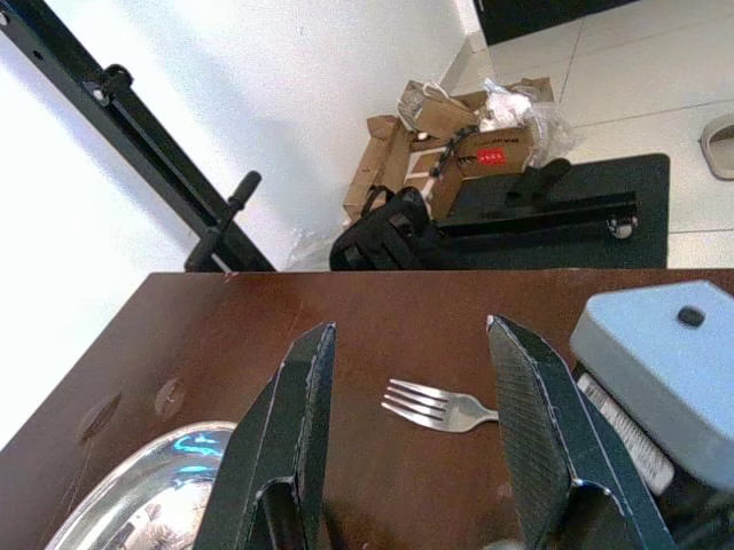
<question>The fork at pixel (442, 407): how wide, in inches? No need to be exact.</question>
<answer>Looks like 1 in.</answer>
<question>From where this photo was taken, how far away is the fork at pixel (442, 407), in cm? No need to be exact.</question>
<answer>Roughly 25 cm.</answer>
